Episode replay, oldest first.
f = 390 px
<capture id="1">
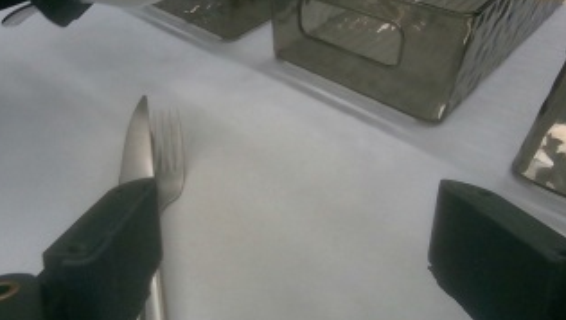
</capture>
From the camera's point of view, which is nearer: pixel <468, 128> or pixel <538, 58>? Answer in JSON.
{"answer": "pixel <468, 128>"}
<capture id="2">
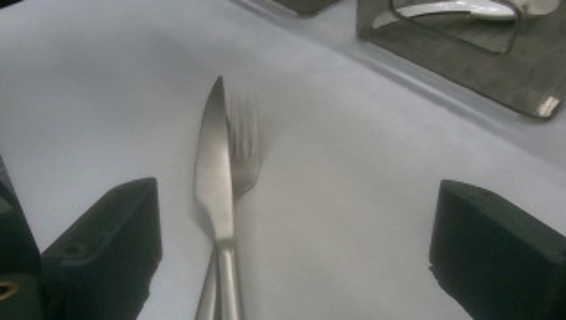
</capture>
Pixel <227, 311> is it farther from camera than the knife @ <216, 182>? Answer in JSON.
{"answer": false}
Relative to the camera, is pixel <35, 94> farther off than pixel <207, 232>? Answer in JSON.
{"answer": true}
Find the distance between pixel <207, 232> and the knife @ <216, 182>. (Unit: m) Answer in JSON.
{"answer_m": 0.027}
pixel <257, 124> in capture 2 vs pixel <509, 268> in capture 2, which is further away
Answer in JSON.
{"answer": "pixel <257, 124> in capture 2"}
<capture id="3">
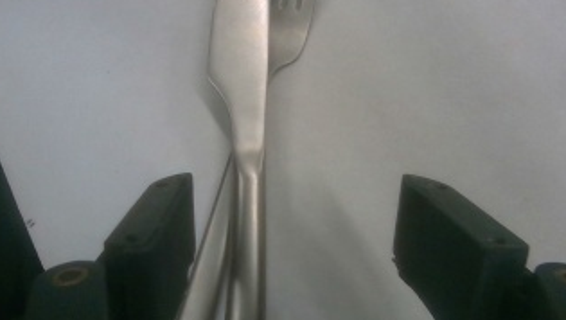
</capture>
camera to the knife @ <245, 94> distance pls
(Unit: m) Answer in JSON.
{"answer_m": 0.132}
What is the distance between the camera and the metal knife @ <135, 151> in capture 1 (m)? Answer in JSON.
{"answer_m": 0.235}
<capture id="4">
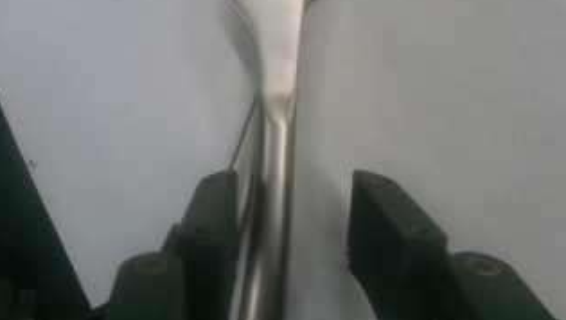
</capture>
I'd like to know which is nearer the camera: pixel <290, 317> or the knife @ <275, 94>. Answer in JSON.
{"answer": "knife @ <275, 94>"}
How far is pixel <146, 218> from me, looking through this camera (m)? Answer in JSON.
{"answer_m": 0.120}
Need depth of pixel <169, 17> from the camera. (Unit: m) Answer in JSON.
{"answer_m": 0.128}
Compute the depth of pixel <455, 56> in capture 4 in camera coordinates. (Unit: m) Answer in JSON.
{"answer_m": 0.127}
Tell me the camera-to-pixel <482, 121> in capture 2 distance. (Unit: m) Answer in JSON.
{"answer_m": 0.244}
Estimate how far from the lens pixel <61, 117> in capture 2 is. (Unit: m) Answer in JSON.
{"answer_m": 0.283}
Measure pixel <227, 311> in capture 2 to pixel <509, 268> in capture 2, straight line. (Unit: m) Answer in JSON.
{"answer_m": 0.121}
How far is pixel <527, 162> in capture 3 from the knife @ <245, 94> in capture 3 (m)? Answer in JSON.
{"answer_m": 0.101}
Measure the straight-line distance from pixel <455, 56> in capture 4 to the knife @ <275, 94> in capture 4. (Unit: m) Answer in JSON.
{"answer_m": 0.066}
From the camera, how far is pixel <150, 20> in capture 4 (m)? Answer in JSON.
{"answer_m": 0.128}
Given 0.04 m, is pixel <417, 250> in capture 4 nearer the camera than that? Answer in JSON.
{"answer": false}
